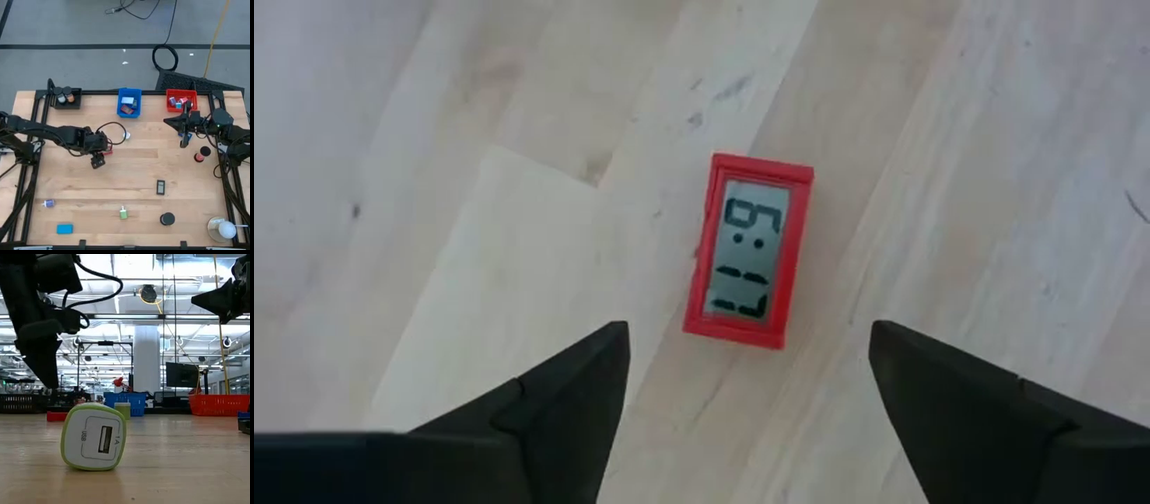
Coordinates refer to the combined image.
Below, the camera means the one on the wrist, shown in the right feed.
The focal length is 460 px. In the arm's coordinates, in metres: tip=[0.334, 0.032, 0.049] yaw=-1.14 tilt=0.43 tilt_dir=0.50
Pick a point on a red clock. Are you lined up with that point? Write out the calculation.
Red clock: pixel (749, 269)
Where the gripper would land: (741, 325)
Error right in the picture ≈ 0.003 m
Error up in the picture ≈ 0.018 m
Picture right, in the arm's axes = (cos(yaw), sin(yaw)) = (cos(-1.14), sin(-1.14)) = (0.418, -0.909)
Picture up, in the arm's axes = (-sin(yaw), cos(yaw)) = (0.909, 0.418)
Move = error right * picture right + error up * picture up = 0.003 * (0.418, -0.909) + 0.018 * (0.909, 0.418) = (0.018, 0.005) m
Goal = tip + move = (0.334, 0.032) + (0.018, 0.005) = (0.352, 0.037) m
Length of the move = sqrt(0.018^2 + 0.005^2) = 0.019 m
Lined up (within 0.02 m)? 0.019 < 0.02, so yes
